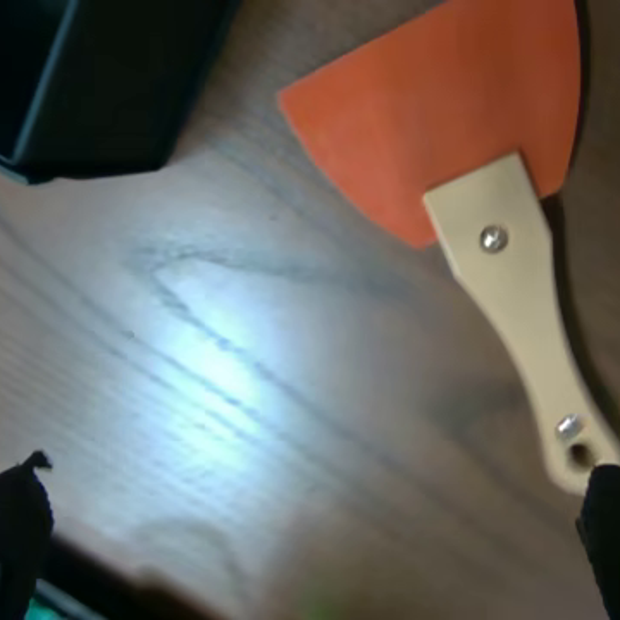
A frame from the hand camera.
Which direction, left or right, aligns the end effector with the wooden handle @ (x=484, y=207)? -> Right
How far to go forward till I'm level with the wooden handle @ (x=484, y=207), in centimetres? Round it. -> 12 centimetres
